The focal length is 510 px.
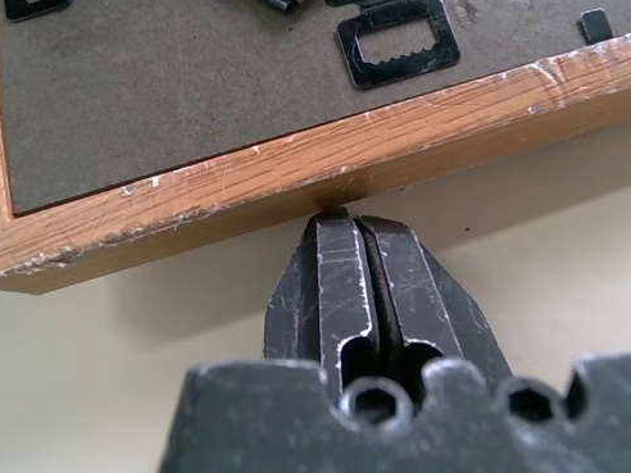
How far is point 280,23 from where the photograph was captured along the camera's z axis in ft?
0.330

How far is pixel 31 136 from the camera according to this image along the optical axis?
0.099 meters

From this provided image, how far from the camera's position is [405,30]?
97mm

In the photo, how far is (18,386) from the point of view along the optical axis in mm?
119

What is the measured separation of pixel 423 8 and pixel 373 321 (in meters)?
0.066

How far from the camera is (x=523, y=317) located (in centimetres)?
10.7

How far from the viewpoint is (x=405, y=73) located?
9.3cm

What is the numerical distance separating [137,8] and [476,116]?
0.073m

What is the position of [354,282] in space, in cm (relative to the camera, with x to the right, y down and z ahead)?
(0.6, 0.6, 7.2)

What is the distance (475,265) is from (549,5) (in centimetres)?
5.4

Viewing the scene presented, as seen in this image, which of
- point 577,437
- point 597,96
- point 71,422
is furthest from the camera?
point 71,422

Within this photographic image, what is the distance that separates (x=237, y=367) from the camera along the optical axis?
0.054 m

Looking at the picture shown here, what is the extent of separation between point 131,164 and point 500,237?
0.079 m

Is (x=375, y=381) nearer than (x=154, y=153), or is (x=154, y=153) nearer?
(x=375, y=381)

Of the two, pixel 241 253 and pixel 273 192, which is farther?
pixel 241 253

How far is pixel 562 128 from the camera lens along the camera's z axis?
0.316 ft

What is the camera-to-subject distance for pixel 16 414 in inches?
4.62

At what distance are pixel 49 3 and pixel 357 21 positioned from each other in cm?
6.7

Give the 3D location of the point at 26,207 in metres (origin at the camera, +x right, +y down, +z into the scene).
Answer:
(-0.054, -0.006, 0.094)

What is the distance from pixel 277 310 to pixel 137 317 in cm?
6.1

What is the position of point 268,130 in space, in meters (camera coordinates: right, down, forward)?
(-0.009, -0.020, 0.094)

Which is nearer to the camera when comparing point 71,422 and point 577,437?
point 577,437

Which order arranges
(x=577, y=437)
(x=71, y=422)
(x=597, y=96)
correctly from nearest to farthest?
(x=577, y=437), (x=597, y=96), (x=71, y=422)
